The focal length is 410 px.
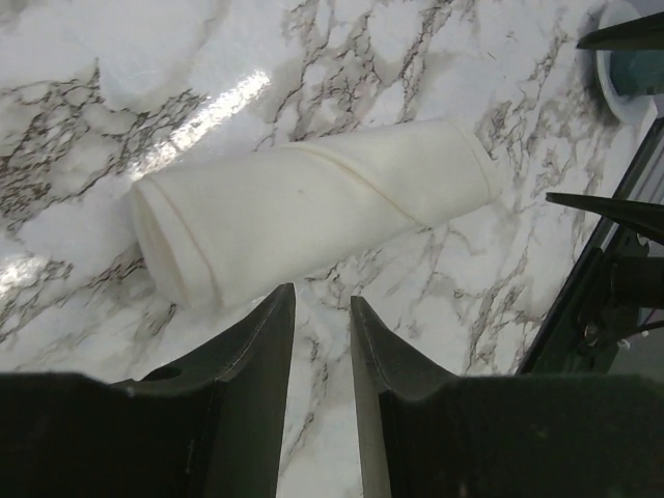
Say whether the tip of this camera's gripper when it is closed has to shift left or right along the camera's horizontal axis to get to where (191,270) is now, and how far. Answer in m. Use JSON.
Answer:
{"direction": "left", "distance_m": 0.061}

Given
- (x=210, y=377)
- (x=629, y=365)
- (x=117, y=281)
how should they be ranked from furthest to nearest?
(x=629, y=365) → (x=117, y=281) → (x=210, y=377)

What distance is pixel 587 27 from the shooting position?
1.585ft

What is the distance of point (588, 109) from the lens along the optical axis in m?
0.488

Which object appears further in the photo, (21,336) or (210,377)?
(21,336)

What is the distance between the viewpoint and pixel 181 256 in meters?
0.190

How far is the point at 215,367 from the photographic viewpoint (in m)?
0.081

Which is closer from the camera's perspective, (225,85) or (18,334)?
(18,334)

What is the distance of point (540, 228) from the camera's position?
17.14 inches

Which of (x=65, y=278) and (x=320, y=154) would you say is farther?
(x=320, y=154)

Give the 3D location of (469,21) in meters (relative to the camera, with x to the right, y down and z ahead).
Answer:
(0.124, -0.215, 0.372)

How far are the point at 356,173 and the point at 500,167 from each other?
0.210 m

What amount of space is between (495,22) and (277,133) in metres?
0.271

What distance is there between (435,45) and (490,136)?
101 millimetres

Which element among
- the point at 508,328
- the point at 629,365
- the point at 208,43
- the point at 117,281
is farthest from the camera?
the point at 629,365

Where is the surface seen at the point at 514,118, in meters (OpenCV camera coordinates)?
(0.182, -0.137, 0.409)

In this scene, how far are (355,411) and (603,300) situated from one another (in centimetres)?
52.0

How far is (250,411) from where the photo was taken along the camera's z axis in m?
0.080

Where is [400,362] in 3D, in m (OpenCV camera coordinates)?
(0.014, 0.023, 0.085)

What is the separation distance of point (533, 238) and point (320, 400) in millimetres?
289

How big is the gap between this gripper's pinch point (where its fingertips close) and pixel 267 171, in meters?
0.106

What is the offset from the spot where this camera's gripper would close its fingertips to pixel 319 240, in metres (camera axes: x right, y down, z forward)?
(-0.003, -0.027, 0.086)

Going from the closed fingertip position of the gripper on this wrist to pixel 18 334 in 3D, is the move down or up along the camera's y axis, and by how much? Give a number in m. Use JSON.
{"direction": "down", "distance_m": 0.021}

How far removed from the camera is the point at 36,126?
0.660ft

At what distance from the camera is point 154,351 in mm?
232

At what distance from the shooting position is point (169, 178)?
8.02 inches

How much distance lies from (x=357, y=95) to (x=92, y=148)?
0.601 feet
